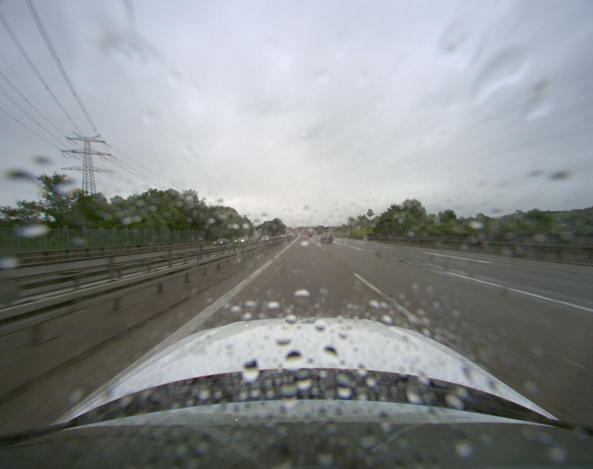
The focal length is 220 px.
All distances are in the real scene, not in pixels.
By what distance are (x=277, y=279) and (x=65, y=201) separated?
206 ft

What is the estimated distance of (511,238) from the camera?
16.5 m

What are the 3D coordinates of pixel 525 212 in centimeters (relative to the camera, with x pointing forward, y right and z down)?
(7556, 7669, -702)

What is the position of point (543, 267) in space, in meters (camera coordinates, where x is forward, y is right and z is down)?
(9.44, 10.31, 1.43)

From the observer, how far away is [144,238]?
35.6m

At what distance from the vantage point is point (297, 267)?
10.5 meters

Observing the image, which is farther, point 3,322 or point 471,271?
point 471,271

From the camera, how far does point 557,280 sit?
6.88 m

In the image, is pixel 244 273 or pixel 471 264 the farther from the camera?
pixel 471 264

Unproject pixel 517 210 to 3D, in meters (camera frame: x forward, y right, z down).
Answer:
(76.47, 74.75, -7.61)

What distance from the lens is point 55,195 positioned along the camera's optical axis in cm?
4262

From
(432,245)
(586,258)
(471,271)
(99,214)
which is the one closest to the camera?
(471,271)

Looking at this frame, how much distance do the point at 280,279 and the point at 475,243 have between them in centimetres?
1850

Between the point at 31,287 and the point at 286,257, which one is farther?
the point at 286,257

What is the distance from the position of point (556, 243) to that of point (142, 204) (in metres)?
66.9

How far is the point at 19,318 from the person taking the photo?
2684 mm

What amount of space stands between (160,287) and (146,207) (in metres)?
59.3

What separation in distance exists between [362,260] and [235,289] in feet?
27.4

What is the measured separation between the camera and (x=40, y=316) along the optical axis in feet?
9.45

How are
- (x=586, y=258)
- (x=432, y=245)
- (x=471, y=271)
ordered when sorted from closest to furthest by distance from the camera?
1. (x=471, y=271)
2. (x=586, y=258)
3. (x=432, y=245)

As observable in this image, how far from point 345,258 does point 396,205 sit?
46.0 metres

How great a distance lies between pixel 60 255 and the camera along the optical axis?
74.8 ft

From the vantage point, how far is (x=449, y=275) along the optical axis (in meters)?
8.04
